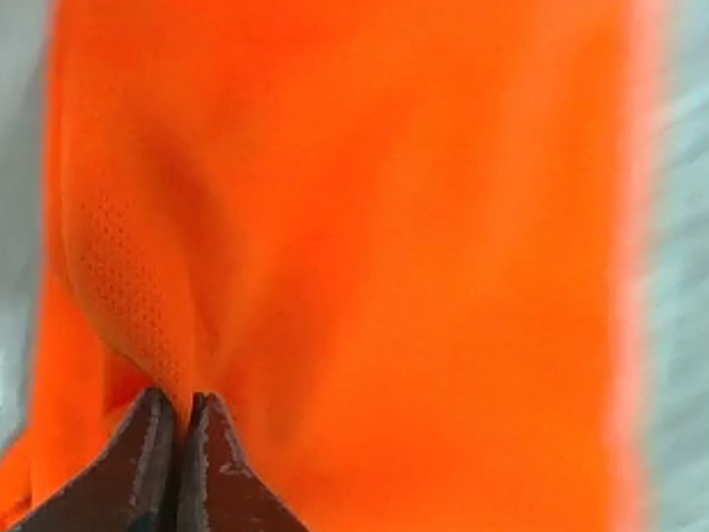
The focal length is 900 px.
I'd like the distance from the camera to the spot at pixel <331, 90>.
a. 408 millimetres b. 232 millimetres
b. 232 millimetres
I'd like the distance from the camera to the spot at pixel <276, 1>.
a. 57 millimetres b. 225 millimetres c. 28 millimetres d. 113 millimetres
b. 225 millimetres
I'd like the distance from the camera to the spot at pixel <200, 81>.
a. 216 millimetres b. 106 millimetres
a. 216 millimetres
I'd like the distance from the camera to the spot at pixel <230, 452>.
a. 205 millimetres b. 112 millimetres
b. 112 millimetres
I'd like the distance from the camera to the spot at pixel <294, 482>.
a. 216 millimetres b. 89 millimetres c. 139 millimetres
a. 216 millimetres
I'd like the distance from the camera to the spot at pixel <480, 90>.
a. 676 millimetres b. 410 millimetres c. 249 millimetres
c. 249 millimetres
